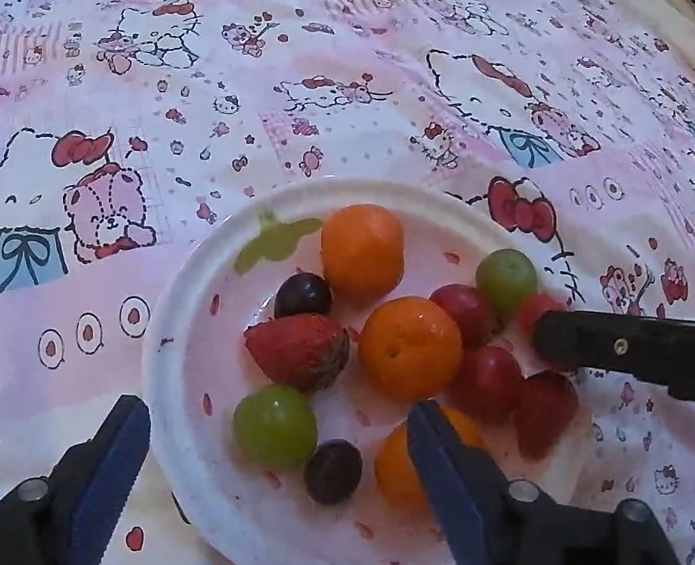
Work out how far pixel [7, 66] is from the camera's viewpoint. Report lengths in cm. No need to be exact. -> Looks like 23 cm.
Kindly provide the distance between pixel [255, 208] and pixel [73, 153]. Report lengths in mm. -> I get 127 mm.
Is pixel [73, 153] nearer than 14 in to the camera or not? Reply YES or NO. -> YES
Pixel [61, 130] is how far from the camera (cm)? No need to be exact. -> Somewhere near 22 cm.
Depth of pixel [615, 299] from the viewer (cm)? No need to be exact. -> It's roughly 23 cm from the lens.
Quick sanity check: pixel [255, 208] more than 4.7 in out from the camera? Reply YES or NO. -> YES
